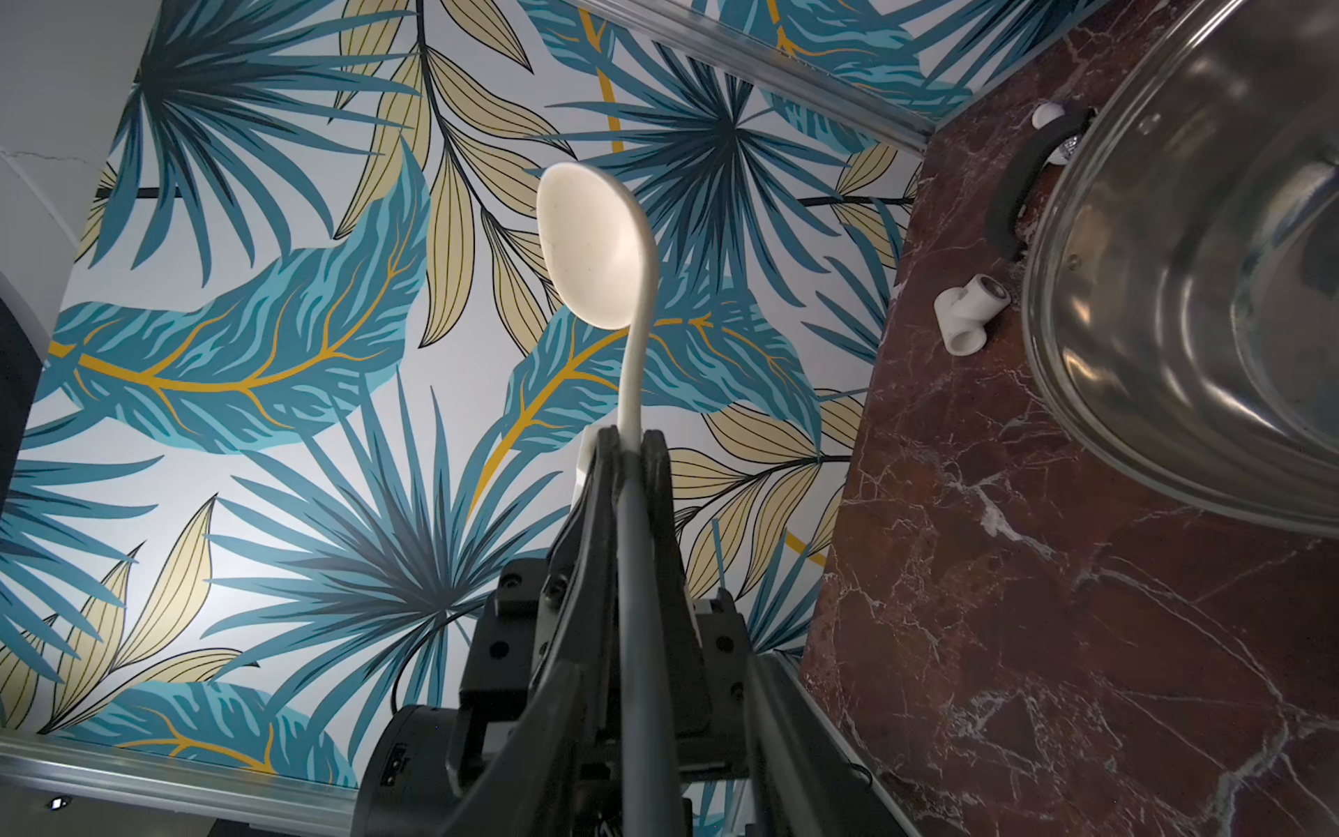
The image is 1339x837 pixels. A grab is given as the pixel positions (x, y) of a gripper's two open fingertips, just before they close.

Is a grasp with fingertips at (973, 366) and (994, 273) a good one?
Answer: Yes

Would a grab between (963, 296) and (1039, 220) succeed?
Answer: No

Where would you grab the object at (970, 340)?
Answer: [[953, 363], [1006, 272]]

